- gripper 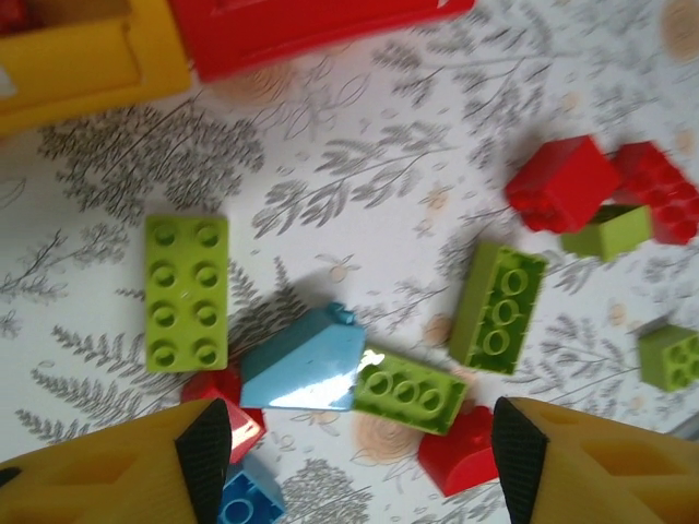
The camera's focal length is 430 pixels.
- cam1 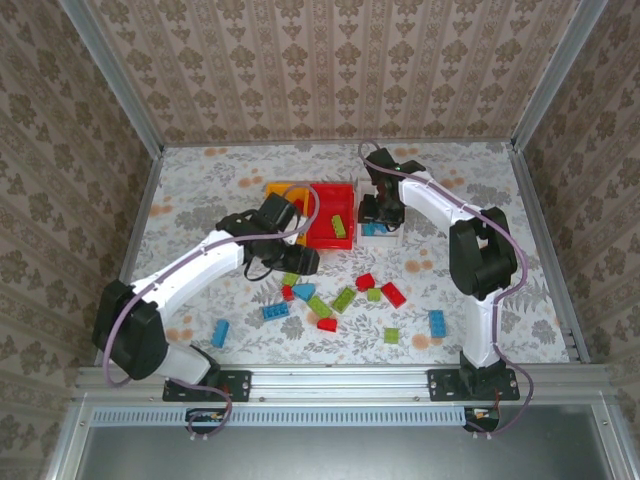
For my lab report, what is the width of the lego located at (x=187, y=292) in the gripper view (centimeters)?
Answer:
3.1
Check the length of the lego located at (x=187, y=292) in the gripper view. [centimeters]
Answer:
6.3
